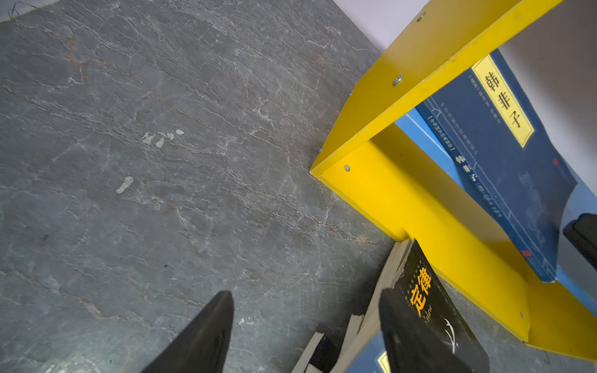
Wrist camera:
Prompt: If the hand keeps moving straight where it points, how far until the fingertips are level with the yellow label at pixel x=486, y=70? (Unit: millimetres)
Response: Approx. 163 mm

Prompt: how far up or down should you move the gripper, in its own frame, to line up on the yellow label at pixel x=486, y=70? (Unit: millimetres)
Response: 88 mm up

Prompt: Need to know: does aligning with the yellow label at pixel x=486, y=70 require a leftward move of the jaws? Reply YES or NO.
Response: NO

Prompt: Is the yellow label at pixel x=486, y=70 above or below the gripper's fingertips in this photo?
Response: Above

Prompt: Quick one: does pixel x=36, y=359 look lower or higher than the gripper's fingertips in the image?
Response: Lower

